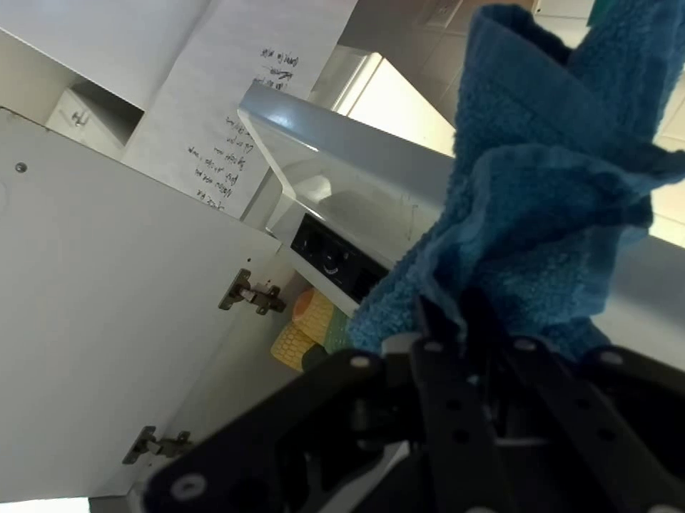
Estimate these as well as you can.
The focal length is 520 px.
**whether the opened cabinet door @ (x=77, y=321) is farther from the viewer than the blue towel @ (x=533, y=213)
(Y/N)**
Y

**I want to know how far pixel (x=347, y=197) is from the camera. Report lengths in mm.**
about 519 millimeters

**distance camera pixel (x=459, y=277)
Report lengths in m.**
about 0.153 meters

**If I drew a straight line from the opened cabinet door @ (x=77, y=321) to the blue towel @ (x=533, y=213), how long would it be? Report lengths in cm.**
about 59.8 centimeters

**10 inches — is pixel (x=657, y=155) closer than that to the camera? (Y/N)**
Y

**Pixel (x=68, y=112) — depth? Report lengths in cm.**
about 206.2 centimeters

